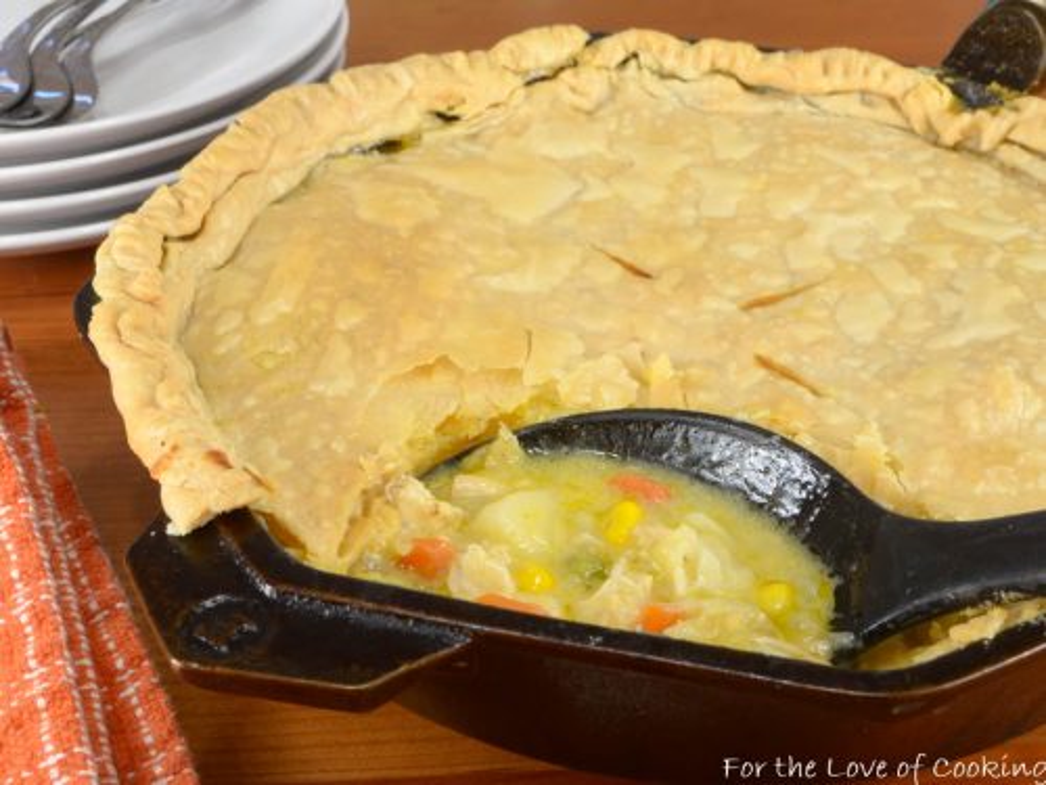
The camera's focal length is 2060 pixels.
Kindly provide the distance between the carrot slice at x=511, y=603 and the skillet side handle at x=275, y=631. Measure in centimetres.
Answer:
5.8
